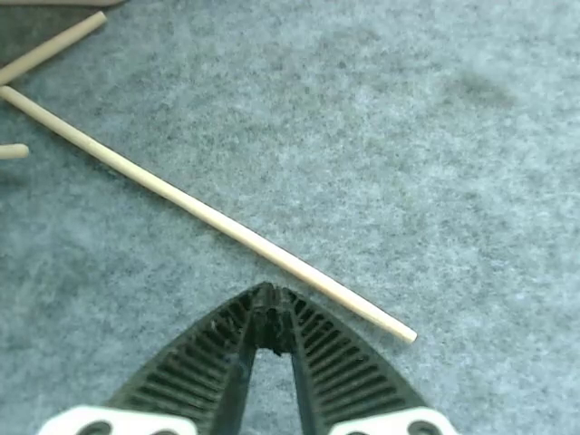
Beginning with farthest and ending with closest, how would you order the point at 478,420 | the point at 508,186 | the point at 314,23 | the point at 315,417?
1. the point at 314,23
2. the point at 508,186
3. the point at 478,420
4. the point at 315,417

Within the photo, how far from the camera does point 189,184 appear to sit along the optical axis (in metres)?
0.161

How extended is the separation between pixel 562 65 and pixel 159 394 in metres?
0.189

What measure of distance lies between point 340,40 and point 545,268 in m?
0.121

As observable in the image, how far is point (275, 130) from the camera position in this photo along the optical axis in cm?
16.6

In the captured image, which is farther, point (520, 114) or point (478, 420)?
point (520, 114)

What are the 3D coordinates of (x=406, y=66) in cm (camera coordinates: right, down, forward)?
(4.4, -6.3, 17.1)

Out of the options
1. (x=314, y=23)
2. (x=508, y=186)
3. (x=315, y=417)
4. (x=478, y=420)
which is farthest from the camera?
(x=314, y=23)

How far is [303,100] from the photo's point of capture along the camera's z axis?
0.169 m

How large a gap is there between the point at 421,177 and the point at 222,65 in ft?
0.313

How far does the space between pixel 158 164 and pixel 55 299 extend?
63 millimetres

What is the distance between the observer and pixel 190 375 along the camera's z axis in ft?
0.283

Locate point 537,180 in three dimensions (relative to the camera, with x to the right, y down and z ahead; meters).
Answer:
(0.090, -0.014, 0.155)

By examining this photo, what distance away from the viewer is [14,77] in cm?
17.7

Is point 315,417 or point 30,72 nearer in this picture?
point 315,417

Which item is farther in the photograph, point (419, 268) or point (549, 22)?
point (549, 22)

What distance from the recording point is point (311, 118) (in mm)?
167

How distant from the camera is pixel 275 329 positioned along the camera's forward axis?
11.2cm

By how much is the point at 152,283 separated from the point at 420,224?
10.2 cm

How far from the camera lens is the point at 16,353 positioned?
14.7cm

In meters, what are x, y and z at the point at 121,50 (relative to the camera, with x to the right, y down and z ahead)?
(-0.078, -0.074, 0.180)

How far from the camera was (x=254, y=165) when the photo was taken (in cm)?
16.2

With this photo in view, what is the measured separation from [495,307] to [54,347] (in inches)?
6.20
